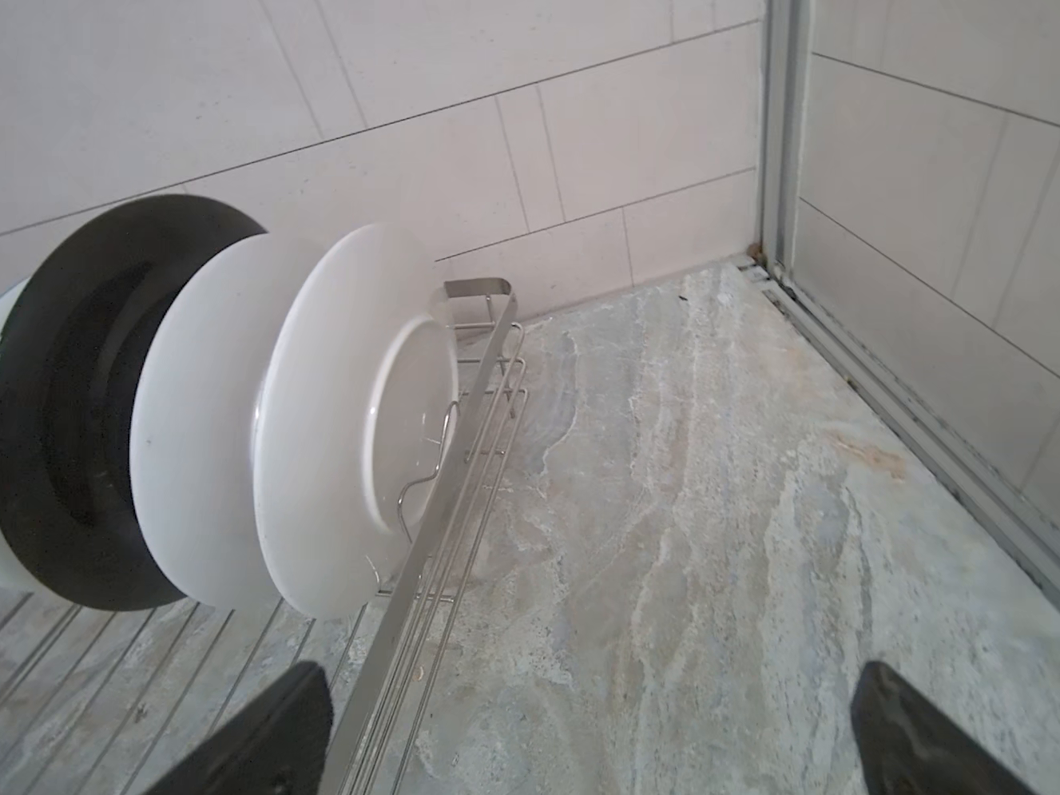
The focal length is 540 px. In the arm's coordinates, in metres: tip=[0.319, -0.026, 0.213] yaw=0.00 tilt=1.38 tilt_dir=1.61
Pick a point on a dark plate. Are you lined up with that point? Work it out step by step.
Dark plate: pixel (78, 410)
Where the gripper would land if lowered straight down: below the picture
Offset right in the picture ≈ -0.240 m
Offset up in the picture ≈ 0.155 m
Picture right, in the arm's axes = (cos(yaw), sin(yaw)) = (cos(0.00), sin(0.00)) = (1.000, 0.000)
Picture up, in the arm's axes = (-sin(yaw), cos(yaw)) = (0.000, 1.000)
Move = offset right × picture right + offset up × picture up = -0.240 × (1.000, 0.000) + 0.155 × (0.000, 1.000) = (-0.240, 0.155) m
Target = tip + move = (0.319, -0.026) + (-0.240, 0.155) = (0.079, 0.129) m
Length of the move = √((-0.240)² + 0.155²) = 0.286 m
Lined up (within 0.02 m)? 0.286 ≥ 0.02, so no
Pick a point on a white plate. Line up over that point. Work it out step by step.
White plate: pixel (351, 418)
Where the gripper would land if lowered straight down: below the picture
Offset right in the picture ≈ -0.108 m
Offset up in the picture ≈ 0.142 m
Picture right, in the arm's axes = (cos(yaw), sin(yaw)) = (cos(0.00), sin(0.00)) = (1.000, 0.000)
Picture up, in the arm's axes = (-sin(yaw), cos(yaw)) = (0.000, 1.000)
Move = offset right × picture right + offset up × picture up = -0.108 × (1.000, 0.000) + 0.142 × (0.000, 1.000) = (-0.108, 0.142) m
Target = tip + move = (0.319, -0.026) + (-0.108, 0.142) = (0.211, 0.116) m
Length of the move = √((-0.108)² + 0.142²) = 0.178 m
Lined up already (within 0.02 m)? 0.178 ≥ 0.02, so no
